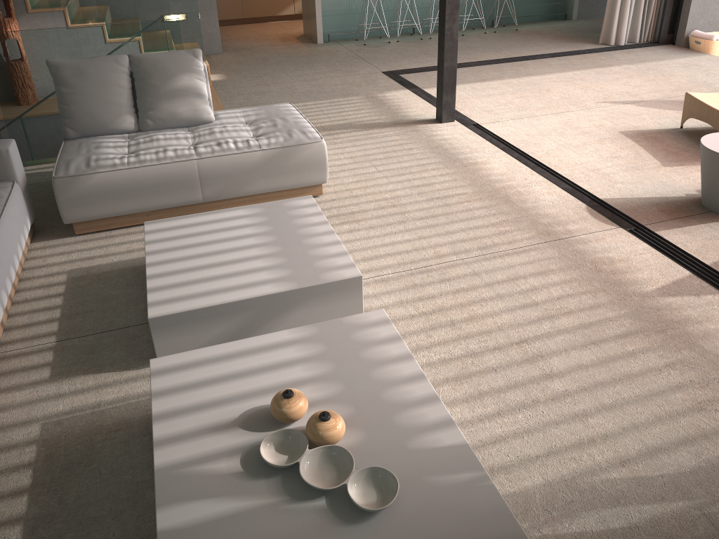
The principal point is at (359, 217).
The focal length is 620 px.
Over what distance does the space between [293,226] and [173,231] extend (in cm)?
60

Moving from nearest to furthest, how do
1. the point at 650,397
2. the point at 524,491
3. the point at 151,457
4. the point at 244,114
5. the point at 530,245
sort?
the point at 524,491, the point at 151,457, the point at 650,397, the point at 530,245, the point at 244,114

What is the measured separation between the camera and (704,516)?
1.89m

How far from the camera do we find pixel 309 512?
5.44 feet

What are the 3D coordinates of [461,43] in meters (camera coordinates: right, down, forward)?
(1.36, -2.31, 8.23)

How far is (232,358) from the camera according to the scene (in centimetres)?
223

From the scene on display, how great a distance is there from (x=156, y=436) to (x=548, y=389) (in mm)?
1440

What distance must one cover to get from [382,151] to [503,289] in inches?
78.5

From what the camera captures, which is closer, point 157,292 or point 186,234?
point 157,292

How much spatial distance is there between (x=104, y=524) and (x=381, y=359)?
1016 mm

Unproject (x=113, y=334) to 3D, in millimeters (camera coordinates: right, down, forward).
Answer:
(-1106, 526, 2788)

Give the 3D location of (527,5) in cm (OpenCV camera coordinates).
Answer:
(254, -321, 937)

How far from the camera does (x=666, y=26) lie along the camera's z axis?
7761 millimetres

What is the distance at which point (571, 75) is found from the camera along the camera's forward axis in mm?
6663

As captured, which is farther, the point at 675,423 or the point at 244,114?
the point at 244,114

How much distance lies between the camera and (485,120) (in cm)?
540

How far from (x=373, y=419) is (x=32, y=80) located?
12.5ft

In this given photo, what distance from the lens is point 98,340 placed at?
2.75m

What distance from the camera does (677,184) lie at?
4099mm

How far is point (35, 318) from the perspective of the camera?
2.91m

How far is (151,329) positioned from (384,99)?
3.99m

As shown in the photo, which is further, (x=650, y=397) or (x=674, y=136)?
(x=674, y=136)

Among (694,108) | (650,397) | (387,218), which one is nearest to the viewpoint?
(650,397)
